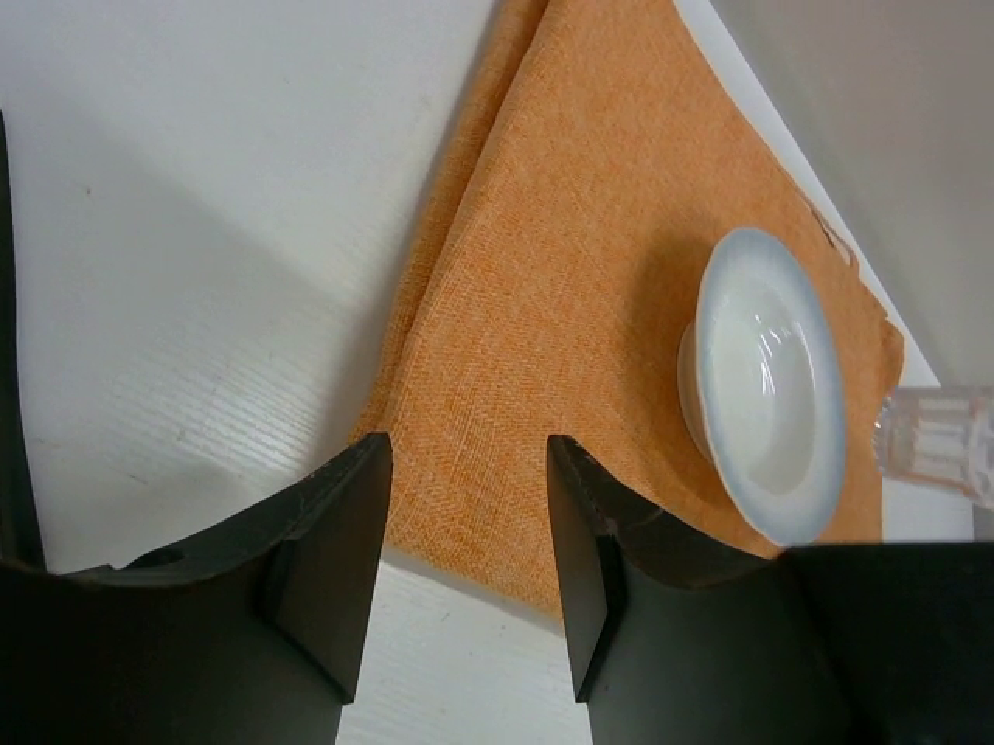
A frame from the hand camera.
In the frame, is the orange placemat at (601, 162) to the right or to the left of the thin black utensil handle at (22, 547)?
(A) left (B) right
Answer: (B) right
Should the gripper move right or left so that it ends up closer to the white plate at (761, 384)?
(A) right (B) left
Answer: (A) right
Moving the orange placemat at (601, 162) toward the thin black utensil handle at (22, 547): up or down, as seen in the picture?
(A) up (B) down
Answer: (B) down
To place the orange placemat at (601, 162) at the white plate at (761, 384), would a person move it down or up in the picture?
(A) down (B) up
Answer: (A) down
